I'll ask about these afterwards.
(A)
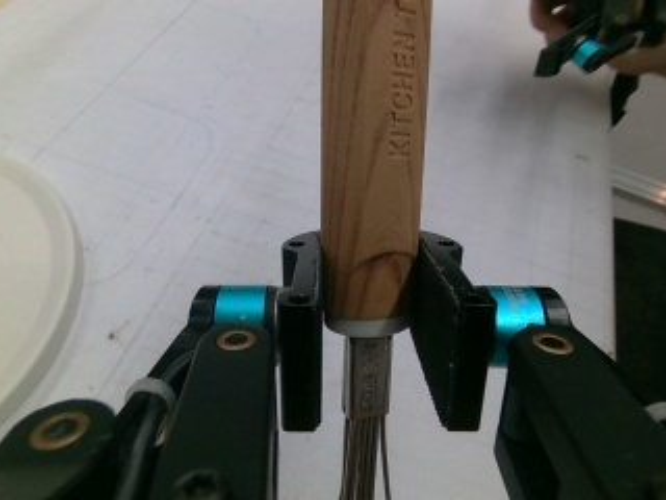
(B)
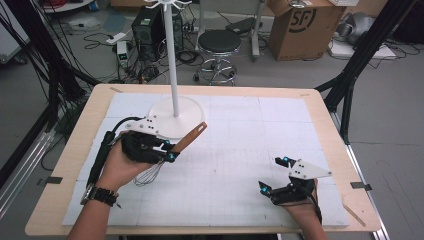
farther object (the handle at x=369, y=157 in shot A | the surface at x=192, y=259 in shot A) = The surface at x=192, y=259 in shot A.
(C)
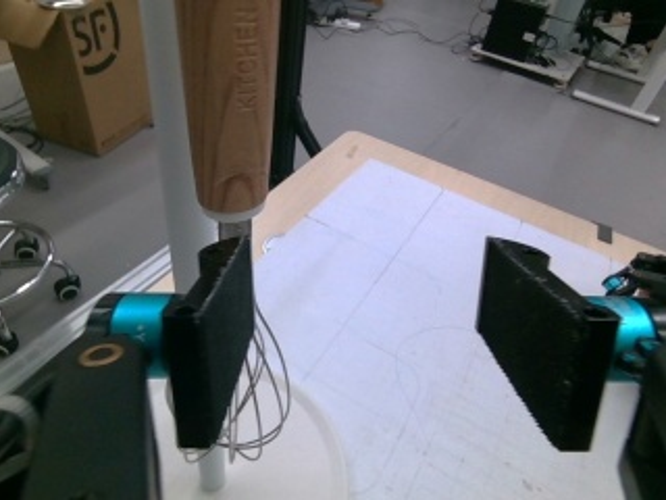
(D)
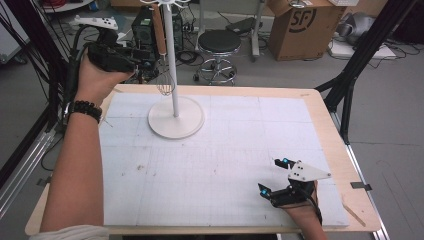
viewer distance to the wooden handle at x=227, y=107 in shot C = 9.1 centimetres.
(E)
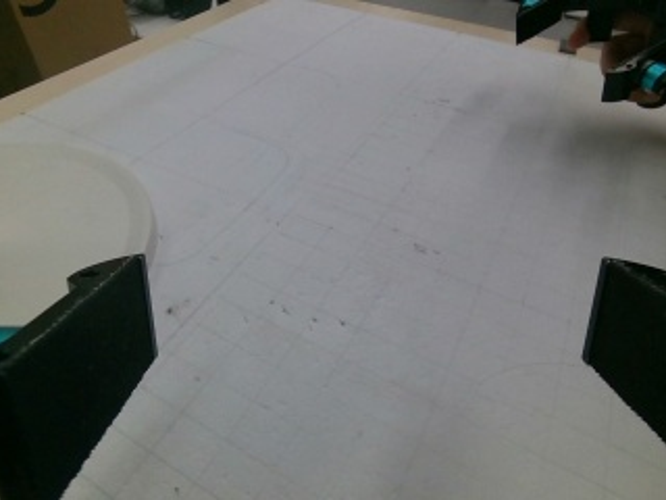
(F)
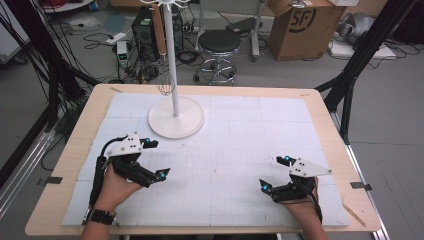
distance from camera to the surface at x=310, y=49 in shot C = 277.8 centimetres.
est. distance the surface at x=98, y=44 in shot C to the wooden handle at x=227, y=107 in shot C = 174.2 centimetres.
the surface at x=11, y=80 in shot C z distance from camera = 202.0 centimetres.
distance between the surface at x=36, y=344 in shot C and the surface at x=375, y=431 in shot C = 104.2 centimetres.
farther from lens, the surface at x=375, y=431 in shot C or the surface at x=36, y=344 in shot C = The surface at x=36, y=344 in shot C.
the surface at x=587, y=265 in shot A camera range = 29.4 centimetres.
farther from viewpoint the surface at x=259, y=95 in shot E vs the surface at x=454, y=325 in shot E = The surface at x=259, y=95 in shot E.
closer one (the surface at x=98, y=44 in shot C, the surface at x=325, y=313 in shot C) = The surface at x=325, y=313 in shot C.
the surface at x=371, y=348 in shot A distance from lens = 8.6 centimetres.
